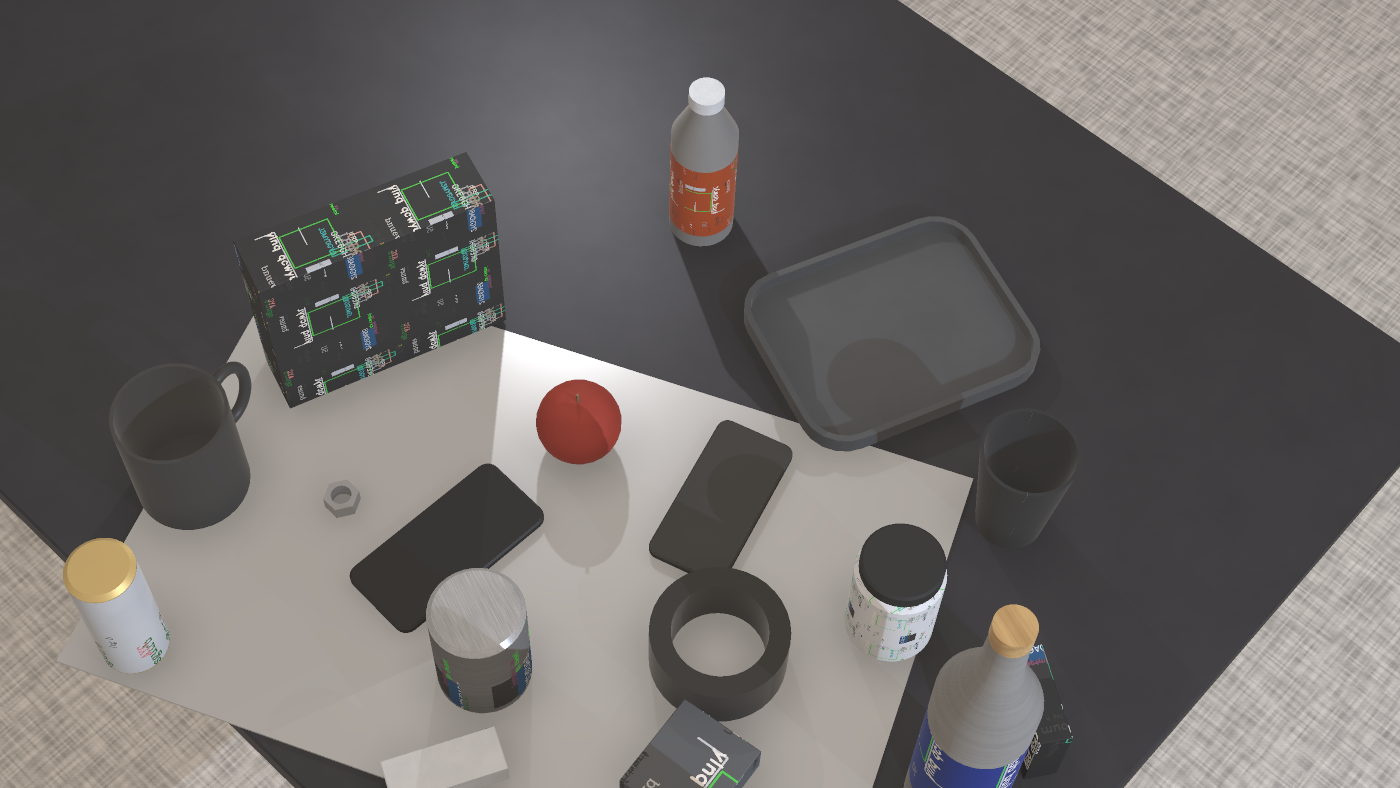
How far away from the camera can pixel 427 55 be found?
6.346 feet

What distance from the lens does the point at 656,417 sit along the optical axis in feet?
5.672

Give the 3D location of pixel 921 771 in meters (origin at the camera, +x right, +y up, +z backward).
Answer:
(0.160, -0.273, -1.482)

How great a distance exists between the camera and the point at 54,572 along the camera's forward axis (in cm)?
246.5

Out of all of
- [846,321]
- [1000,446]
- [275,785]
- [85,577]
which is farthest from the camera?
[275,785]

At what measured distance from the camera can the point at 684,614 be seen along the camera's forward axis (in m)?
1.611

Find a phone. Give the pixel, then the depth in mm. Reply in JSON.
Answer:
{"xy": [721, 499], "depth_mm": 1680}

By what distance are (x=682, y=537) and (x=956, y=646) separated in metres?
0.236

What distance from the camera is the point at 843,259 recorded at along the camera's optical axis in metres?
1.814

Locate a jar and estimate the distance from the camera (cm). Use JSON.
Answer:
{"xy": [895, 592], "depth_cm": 152.6}

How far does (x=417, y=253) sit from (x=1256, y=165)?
62.24 inches

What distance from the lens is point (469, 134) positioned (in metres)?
1.886

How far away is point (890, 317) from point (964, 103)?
26.0 cm

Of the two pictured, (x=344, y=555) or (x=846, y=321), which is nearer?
(x=344, y=555)

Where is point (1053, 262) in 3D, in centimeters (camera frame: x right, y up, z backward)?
(31.6, 11.7, -182.8)

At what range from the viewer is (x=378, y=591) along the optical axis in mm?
1627

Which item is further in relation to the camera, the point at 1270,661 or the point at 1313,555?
the point at 1270,661

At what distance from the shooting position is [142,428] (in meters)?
1.657
